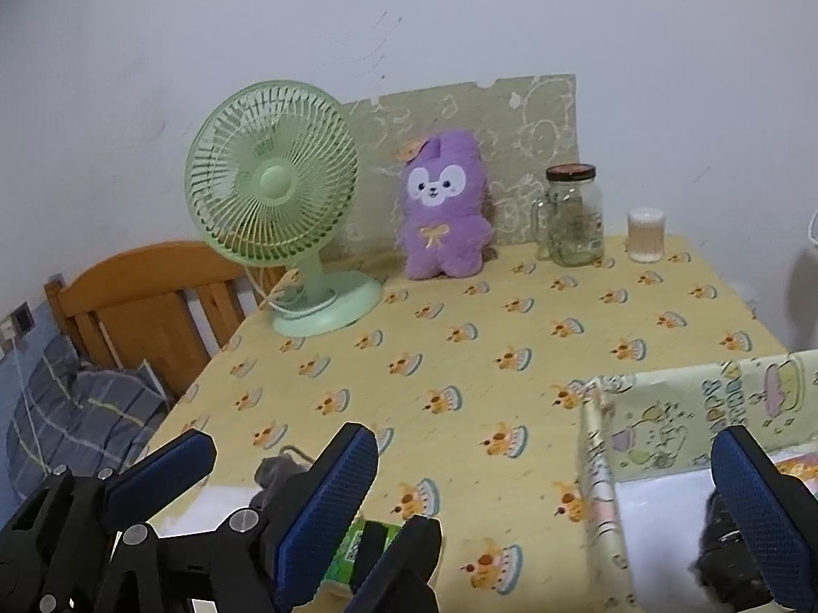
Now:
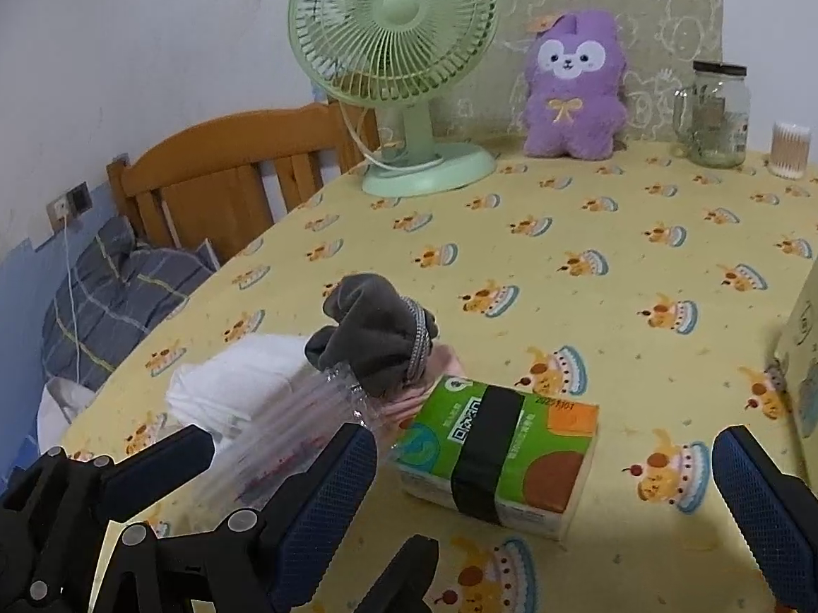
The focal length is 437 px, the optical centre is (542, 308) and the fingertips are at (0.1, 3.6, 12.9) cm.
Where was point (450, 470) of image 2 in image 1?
[348, 579]
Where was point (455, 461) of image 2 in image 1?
[351, 573]
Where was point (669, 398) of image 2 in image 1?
[497, 513]
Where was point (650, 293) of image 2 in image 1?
[492, 423]
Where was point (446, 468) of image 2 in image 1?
[345, 578]
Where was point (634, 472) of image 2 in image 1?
[469, 569]
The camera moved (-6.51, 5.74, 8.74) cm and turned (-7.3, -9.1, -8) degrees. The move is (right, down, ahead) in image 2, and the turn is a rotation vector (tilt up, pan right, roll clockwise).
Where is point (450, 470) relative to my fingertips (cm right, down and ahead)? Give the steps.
In image 1: (348, 579)
Lens distortion: too large to triangulate
Depth ≈ 14.8 cm
Right of the camera ≈ -3.4 cm
Down from the camera ≈ 5.9 cm
Offset = (right, down, depth) - fingertips = (-3.4, 5.9, 14.8) - (0.1, 3.6, 12.9) = (-3.5, 2.3, 1.9) cm
Between the fingers? no
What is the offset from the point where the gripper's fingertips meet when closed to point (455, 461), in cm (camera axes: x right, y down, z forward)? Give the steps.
In image 1: (351, 573)
Lens distortion: too large to triangulate
Depth ≈ 15.1 cm
Right of the camera ≈ -3.2 cm
Down from the camera ≈ 5.6 cm
Offset = (right, down, depth) - fingertips = (-3.2, 5.6, 15.1) - (0.1, 3.6, 12.9) = (-3.3, 2.0, 2.2) cm
Between the fingers? no
